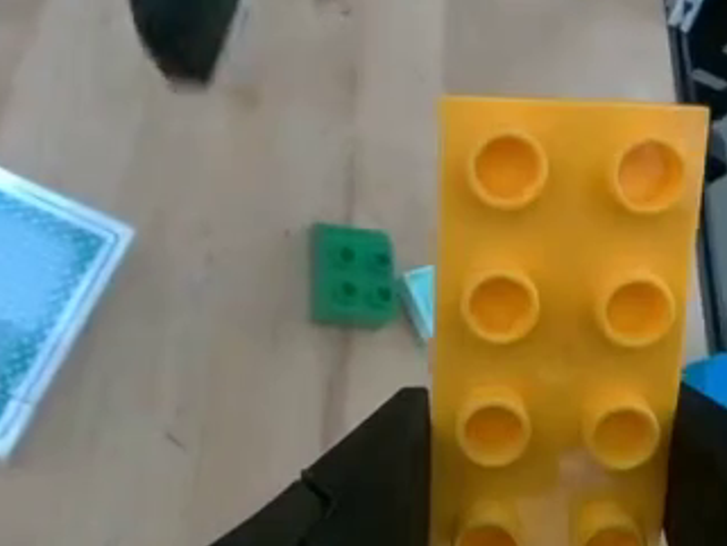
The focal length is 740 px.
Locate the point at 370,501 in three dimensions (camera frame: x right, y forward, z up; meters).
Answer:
(0.001, 0.071, -0.022)

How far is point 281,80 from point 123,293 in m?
0.131

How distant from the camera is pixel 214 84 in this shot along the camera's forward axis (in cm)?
34.6

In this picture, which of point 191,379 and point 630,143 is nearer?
point 630,143

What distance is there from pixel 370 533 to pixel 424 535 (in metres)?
0.024

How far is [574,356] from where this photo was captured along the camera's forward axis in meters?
0.088

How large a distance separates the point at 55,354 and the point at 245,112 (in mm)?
141

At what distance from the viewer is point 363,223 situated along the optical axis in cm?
34.9

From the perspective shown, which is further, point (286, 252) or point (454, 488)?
point (286, 252)

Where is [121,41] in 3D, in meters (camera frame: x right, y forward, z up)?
(-0.103, 0.336, 0.100)

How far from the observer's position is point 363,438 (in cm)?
8.7

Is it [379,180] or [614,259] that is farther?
[379,180]

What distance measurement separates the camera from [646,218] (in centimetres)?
8.4

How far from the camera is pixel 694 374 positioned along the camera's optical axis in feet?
1.205

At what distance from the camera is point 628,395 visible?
8.7cm

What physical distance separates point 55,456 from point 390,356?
13.4cm

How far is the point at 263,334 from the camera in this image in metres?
0.310
